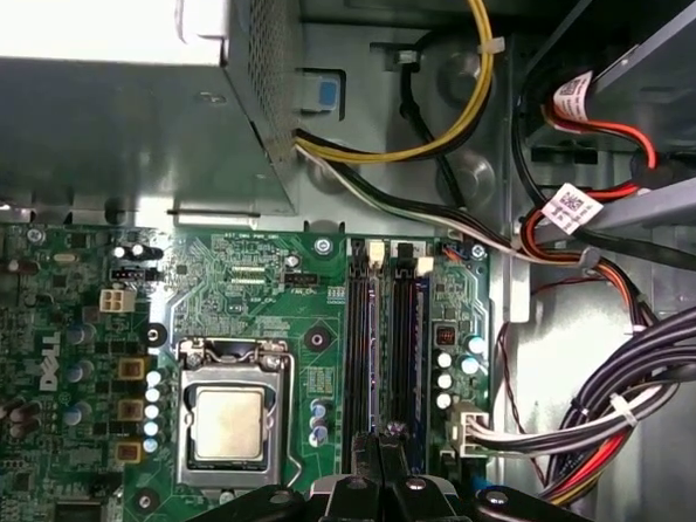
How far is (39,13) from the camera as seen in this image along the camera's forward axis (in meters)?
0.076

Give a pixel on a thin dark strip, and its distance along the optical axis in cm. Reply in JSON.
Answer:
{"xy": [360, 348], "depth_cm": 20.9}

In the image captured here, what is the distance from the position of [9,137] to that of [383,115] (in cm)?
16.1

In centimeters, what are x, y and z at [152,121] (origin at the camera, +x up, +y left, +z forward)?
(3.1, 4.3, 10.3)

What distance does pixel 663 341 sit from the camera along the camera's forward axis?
159mm

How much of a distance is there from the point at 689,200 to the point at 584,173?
12.6 centimetres

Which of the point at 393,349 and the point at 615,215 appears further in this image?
the point at 393,349

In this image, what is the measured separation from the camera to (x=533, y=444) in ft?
0.555

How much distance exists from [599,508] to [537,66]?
22.1 cm

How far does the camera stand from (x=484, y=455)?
18.7 centimetres

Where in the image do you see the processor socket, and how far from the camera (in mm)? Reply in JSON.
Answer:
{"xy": [228, 423], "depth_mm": 204}

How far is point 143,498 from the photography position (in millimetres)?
205

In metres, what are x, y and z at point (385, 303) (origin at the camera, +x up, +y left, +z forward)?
(-0.019, -0.017, 0.209)

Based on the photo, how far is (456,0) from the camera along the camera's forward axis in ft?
0.702

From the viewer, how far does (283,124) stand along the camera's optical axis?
0.161m

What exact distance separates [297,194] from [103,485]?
15.9cm

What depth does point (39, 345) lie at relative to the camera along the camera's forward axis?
21.0 centimetres

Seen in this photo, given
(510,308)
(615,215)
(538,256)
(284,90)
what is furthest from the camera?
(510,308)

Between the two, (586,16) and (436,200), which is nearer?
(586,16)
